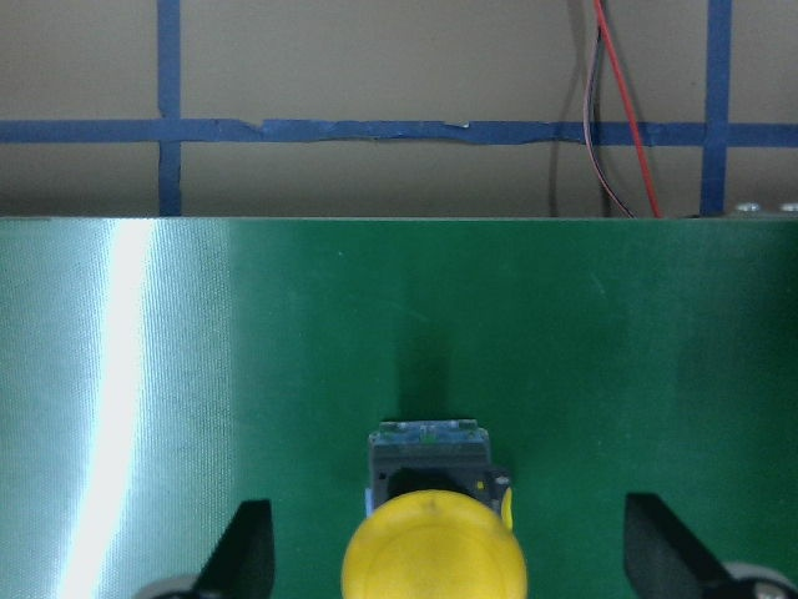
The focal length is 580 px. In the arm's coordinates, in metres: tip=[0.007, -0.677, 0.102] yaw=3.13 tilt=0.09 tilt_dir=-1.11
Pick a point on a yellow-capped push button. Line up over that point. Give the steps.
Yellow-capped push button: pixel (435, 547)
Where the gripper would land: (445, 512)
Gap right in the picture ≈ -0.003 m
Gap up in the picture ≈ 0.001 m
Picture right, in the arm's axes = (cos(yaw), sin(yaw)) = (cos(3.13), sin(3.13)) = (-1.000, 0.012)
Picture up, in the arm's axes = (-sin(yaw), cos(yaw)) = (-0.012, -1.000)
Move = gap right × picture right + gap up × picture up = -0.003 × (-1.000, 0.012) + 0.001 × (-0.012, -1.000) = (0.003, -0.001) m
New position = tip + move = (0.007, -0.677) + (0.003, -0.001) = (0.010, -0.678) m
Distance to move = √(0.003² + (-0.001)²) = 0.003 m
Already lined up (within 0.02 m)? 0.003 < 0.02, so yes
